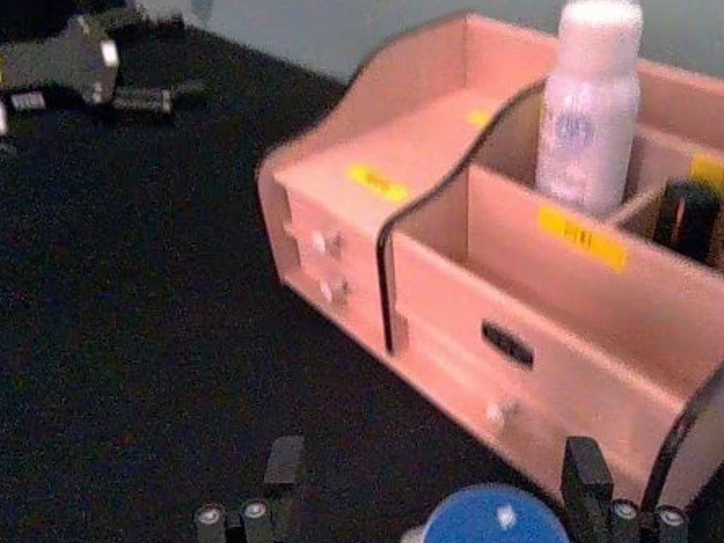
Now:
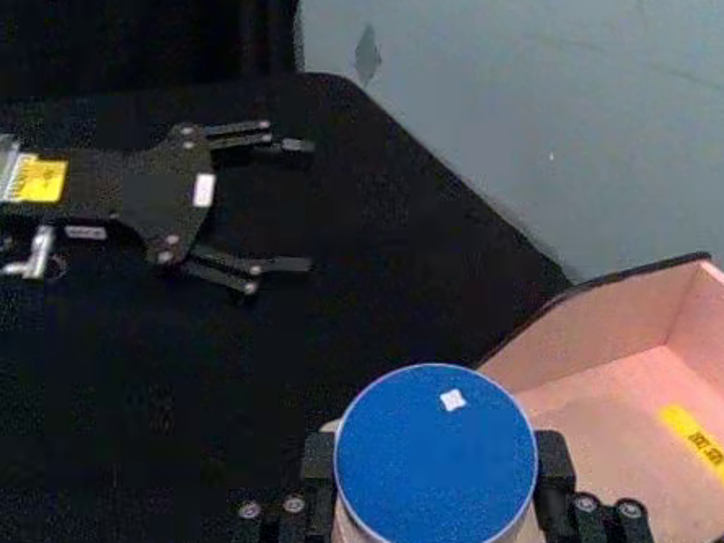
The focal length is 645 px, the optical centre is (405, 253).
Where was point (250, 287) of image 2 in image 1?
[166, 107]
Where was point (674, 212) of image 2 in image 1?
hidden
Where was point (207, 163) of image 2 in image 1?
[106, 37]
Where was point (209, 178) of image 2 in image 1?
[111, 45]
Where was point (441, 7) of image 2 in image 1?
out of view
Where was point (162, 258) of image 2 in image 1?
[95, 99]
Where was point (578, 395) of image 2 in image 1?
[412, 123]
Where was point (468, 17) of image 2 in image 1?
out of view
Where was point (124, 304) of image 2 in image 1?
[60, 201]
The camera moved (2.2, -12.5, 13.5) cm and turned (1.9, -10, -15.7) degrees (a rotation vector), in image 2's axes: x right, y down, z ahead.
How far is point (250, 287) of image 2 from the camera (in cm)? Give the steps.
Match in image 1: (166, 107)
Lens distortion: small
Corrected for the turn = (166, 107) rotated by (-1.9, 10, 15.7) degrees = (330, 93)
Disparity in y = 93 - 287 = -194 px
Pixels from centre = 93 - 253 = -160 px
Depth = (focal length · move down - pixels from centre · move ahead) / disparity = (645 · (-12.5) - (-160) · 13.5) / (-194) = (-8062.5 - (-2160)) / (-194) = -5902.5 / (-194) = 30.4 cm
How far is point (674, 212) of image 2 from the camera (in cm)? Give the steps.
Match in image 1: hidden, so can't triangulate
Depth ≈ 41.3 cm
